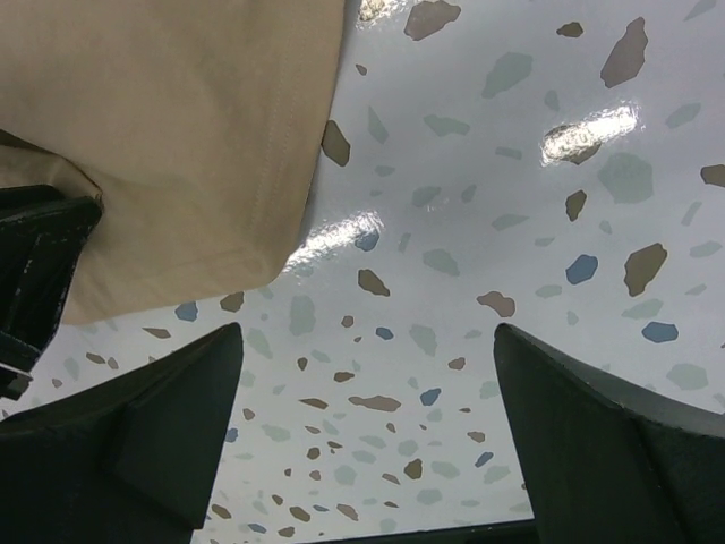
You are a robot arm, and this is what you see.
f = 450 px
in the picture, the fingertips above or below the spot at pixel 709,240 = below
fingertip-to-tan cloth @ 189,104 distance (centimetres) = 13.4
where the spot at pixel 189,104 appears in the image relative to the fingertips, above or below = above
